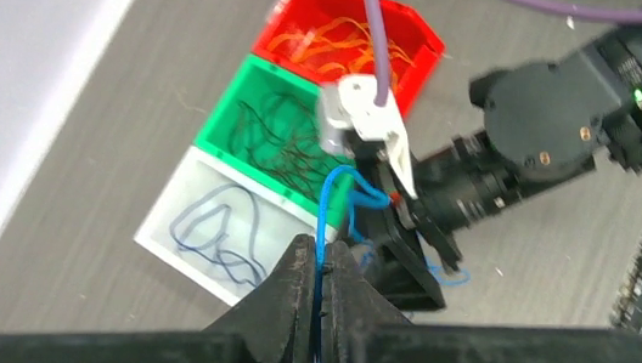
is the white bin near (174, 232) nearer to camera compared to pixel (512, 126)
a. No b. Yes
a.
I want to know how far pixel (91, 199) is from the camera.
a. 0.389 meters b. 0.677 meters
b.
Find the distance between the red bin near (277, 15) and the camera.
a. 0.594 meters b. 1.212 meters c. 0.291 meters d. 2.475 meters
a.
Estimate the distance from the camera to the green bin near (223, 126).
a. 1.013 meters b. 0.345 meters c. 0.592 meters d. 1.736 meters
c.
How far is the green bin near (223, 126) away from the red bin near (277, 15)?
a. 0.141 meters b. 0.080 meters
a.
